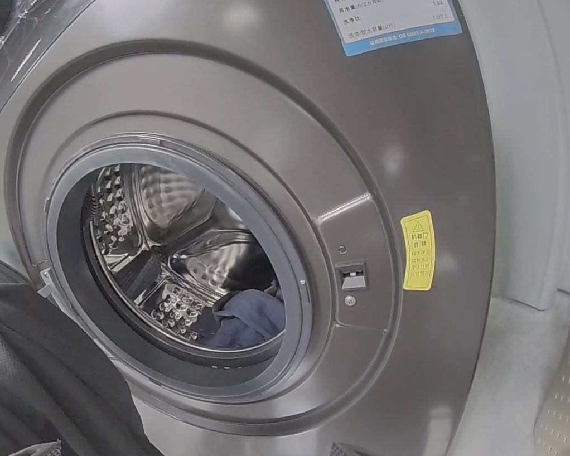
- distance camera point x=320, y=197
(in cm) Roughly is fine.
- I'd estimate 20 cm.
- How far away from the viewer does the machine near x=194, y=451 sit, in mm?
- Close to 415 mm.
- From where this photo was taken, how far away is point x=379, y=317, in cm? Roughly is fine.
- Estimated at 23 cm.
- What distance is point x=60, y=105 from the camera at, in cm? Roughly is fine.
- Roughly 20 cm from the viewpoint.
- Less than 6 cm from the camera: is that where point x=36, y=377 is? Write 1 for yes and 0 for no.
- 0
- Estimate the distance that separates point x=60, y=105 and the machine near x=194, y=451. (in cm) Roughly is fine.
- It comes to 58 cm.
